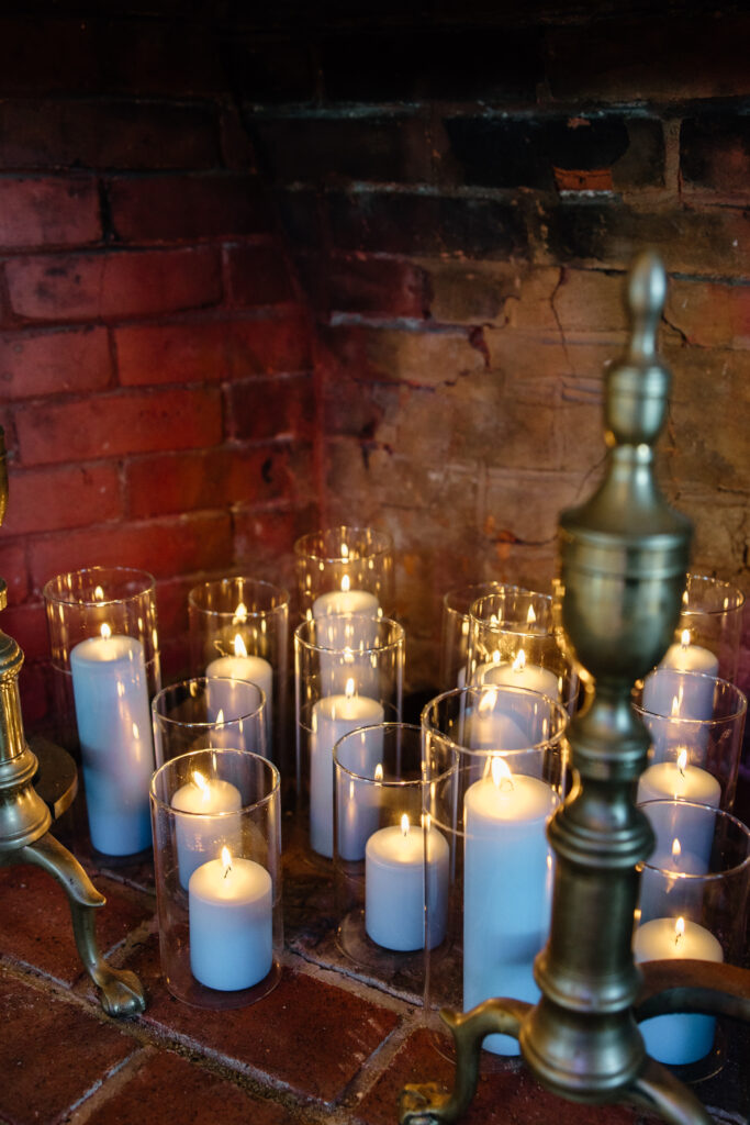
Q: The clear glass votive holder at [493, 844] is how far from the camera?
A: Around 1.18 meters.
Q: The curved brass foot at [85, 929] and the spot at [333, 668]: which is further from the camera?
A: The spot at [333, 668].
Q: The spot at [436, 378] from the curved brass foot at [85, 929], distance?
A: Around 0.68 meters.
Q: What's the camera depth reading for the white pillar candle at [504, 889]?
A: Around 1.19 meters.
